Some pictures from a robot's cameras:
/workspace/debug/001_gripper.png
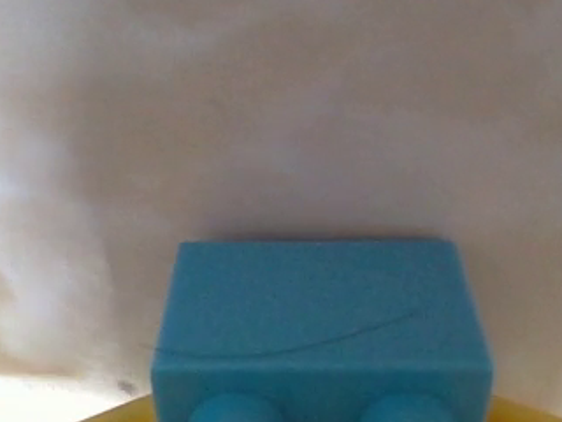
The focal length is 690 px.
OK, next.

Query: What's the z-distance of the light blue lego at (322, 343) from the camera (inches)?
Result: About 2.6 in
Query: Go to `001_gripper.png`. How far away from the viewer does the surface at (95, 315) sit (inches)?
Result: About 3.6 in
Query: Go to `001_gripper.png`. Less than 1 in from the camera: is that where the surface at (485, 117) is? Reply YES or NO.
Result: NO
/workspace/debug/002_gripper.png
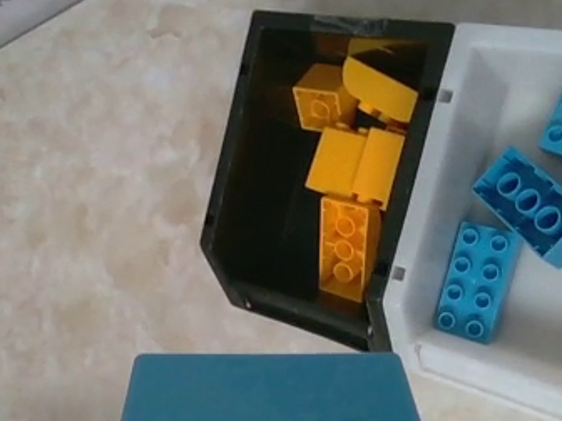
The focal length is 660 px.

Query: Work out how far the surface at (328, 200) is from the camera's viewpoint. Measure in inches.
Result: About 15.7 in
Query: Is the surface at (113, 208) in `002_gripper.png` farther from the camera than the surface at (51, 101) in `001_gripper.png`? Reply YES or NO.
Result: YES
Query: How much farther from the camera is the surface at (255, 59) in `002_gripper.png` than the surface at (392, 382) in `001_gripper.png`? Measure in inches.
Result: 12.7 in
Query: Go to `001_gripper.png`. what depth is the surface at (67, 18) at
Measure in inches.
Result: About 2.8 in
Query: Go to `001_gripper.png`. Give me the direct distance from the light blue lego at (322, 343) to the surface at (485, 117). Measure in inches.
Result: About 1.1 in
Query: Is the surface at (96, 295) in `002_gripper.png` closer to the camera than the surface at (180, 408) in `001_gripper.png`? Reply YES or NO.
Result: NO
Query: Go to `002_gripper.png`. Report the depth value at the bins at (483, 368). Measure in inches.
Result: About 13.4 in
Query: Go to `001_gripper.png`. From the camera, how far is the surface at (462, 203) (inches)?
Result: About 3.0 in
